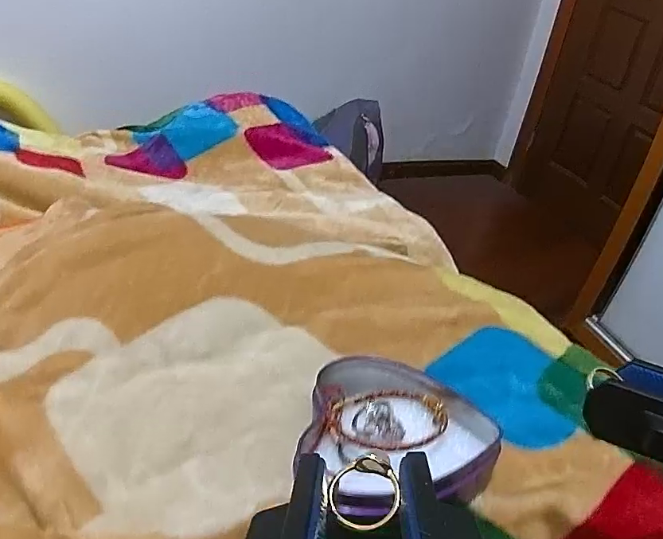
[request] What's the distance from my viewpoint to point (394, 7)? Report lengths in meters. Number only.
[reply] 1.554
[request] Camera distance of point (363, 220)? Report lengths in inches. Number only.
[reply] 25.0
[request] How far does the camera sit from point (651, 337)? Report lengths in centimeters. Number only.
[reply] 109.0
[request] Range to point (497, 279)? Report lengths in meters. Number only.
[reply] 1.559
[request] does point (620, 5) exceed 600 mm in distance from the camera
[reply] Yes.
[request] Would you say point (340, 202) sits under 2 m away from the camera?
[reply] Yes.
